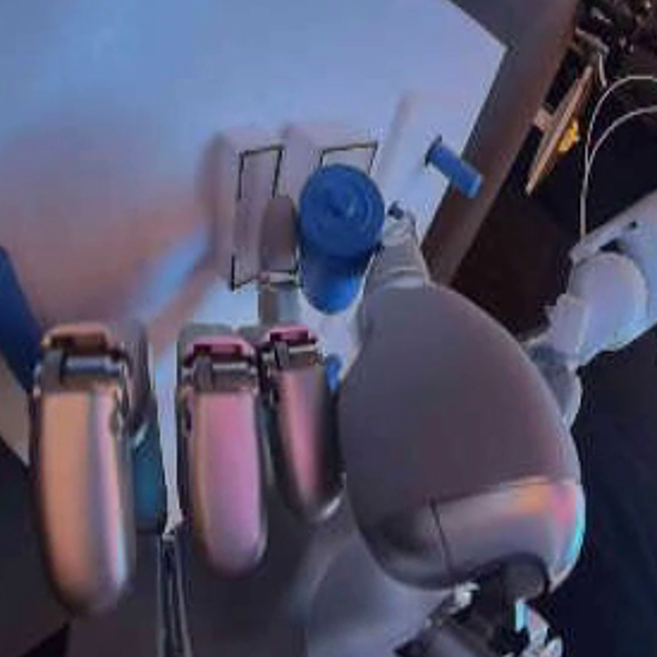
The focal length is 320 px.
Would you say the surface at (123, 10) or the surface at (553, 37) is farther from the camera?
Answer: The surface at (553, 37).
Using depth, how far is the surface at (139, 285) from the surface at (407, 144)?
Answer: 7.0 inches.
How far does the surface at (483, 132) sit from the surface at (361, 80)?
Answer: 10.0 inches.
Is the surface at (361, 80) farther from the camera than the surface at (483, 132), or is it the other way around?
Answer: The surface at (483, 132).
